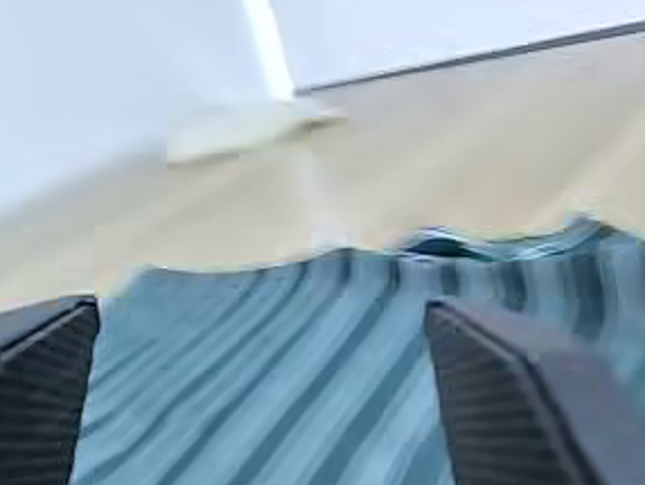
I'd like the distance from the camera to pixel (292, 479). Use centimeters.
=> 25.0
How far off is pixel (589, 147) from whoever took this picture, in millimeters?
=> 509
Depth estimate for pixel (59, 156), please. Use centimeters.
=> 81.0
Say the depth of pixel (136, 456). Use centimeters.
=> 28.0
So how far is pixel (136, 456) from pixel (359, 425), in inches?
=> 3.7
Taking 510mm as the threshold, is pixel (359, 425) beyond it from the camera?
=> No
